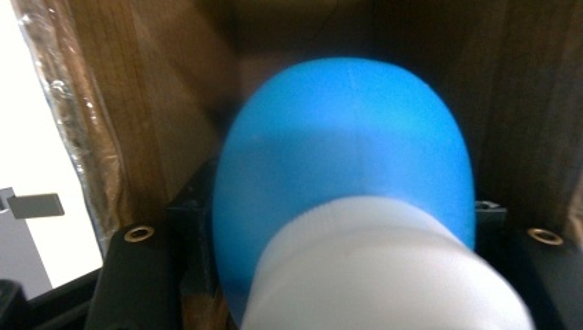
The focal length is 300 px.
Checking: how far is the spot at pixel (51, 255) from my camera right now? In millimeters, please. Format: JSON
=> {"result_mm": 281}
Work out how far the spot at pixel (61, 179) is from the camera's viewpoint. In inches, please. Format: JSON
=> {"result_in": 10.1}
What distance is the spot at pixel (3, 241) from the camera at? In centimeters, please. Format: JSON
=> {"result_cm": 27.5}
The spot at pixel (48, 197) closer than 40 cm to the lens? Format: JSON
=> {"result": true}
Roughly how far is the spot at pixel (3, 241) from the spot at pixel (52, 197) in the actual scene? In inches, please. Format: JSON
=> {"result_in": 2.8}
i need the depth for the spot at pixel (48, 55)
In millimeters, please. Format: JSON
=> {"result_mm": 51}
